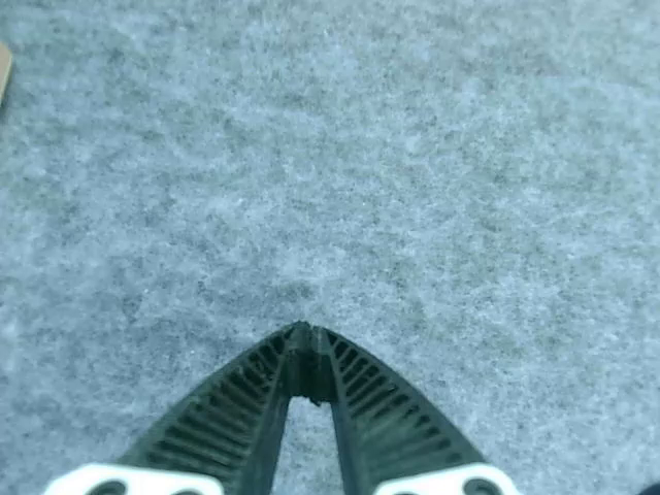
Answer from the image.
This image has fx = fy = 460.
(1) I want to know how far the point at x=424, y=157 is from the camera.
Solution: 15.4 cm.
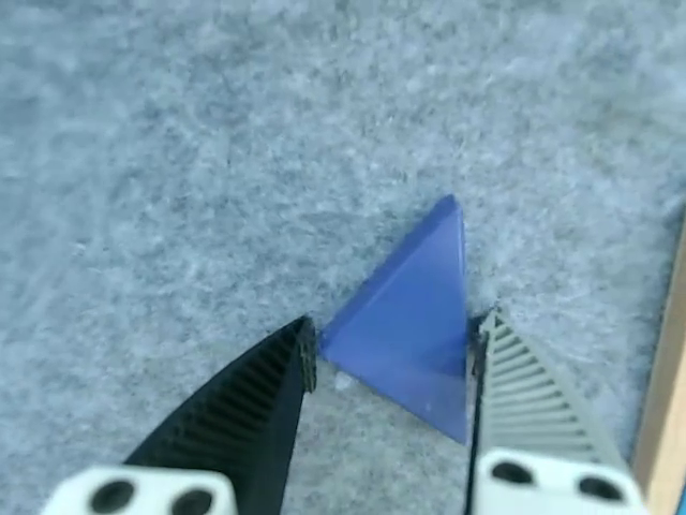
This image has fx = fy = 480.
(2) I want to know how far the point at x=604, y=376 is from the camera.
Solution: 12.4 cm.
